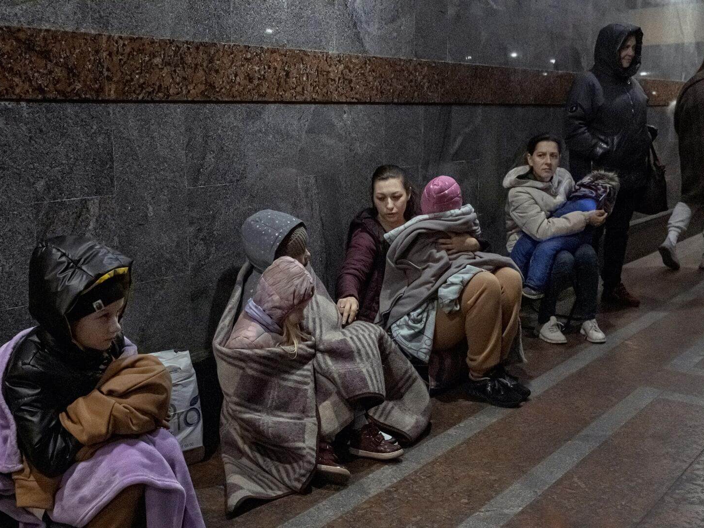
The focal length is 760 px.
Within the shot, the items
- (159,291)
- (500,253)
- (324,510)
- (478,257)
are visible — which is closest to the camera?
(324,510)

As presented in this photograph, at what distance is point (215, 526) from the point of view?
2.99 meters

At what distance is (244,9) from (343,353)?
1.85 meters

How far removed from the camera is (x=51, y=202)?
10.4 feet

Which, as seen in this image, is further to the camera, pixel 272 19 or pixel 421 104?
pixel 421 104

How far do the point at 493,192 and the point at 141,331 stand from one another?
3492mm

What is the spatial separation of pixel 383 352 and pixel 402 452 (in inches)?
18.9

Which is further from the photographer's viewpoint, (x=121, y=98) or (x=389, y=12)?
(x=389, y=12)

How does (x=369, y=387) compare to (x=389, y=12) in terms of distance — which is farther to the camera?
(x=389, y=12)

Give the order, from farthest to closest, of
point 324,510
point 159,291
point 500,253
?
1. point 500,253
2. point 159,291
3. point 324,510

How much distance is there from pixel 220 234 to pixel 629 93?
11.9ft

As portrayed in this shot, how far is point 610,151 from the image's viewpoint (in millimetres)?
5860

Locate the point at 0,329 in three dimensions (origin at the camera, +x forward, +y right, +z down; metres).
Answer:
(3.07, -1.44, 0.27)

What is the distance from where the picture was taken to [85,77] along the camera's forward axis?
3.19 meters

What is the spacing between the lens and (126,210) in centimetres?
347

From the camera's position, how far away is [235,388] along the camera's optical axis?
322 centimetres

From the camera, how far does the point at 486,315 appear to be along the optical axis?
4.13 metres

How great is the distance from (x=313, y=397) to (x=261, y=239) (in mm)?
793

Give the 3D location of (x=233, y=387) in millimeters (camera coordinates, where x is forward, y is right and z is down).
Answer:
(3222, -504, 527)

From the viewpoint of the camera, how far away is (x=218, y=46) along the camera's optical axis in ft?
12.3

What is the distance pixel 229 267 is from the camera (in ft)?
13.1

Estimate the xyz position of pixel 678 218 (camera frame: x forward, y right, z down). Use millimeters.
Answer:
(7357, 3150, -441)

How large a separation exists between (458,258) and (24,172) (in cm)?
232
